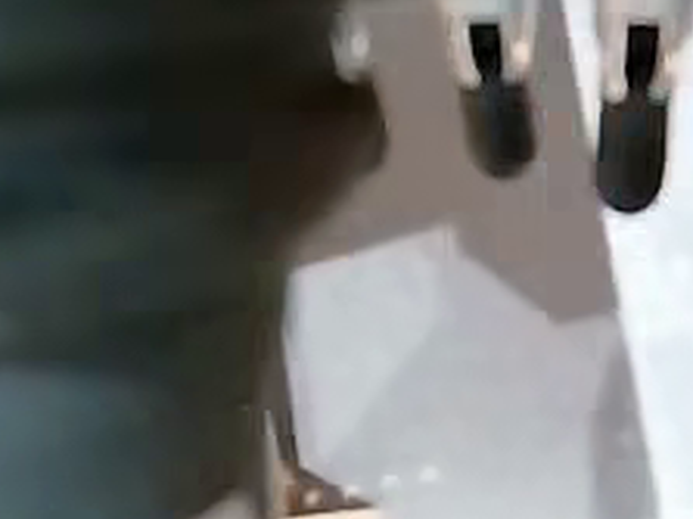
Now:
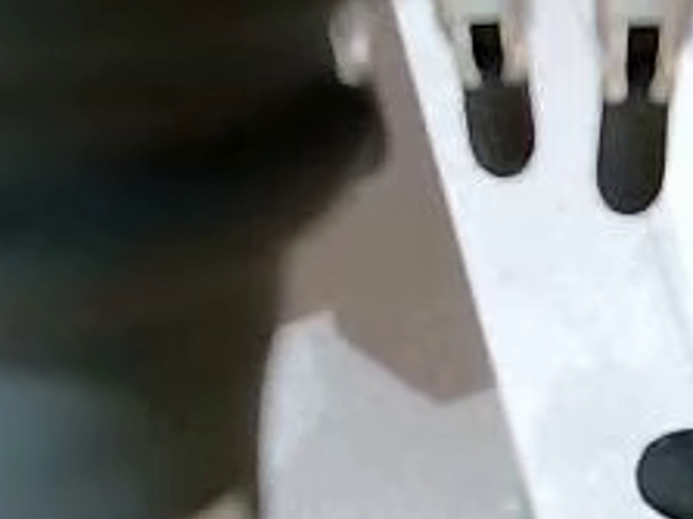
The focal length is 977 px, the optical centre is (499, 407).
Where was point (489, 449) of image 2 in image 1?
[606, 375]
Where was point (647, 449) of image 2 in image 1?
out of view
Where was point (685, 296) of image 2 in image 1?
out of view
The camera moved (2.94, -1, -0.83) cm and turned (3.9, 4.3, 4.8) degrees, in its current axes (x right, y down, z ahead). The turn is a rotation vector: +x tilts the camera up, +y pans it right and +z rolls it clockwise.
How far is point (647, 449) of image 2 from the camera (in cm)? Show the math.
Match in image 1: out of view, so can't triangulate
Estimated depth ≈ 63.7 cm
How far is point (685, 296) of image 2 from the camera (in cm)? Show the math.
Match in image 1: out of view, so can't triangulate
Estimated depth ≈ 65.5 cm
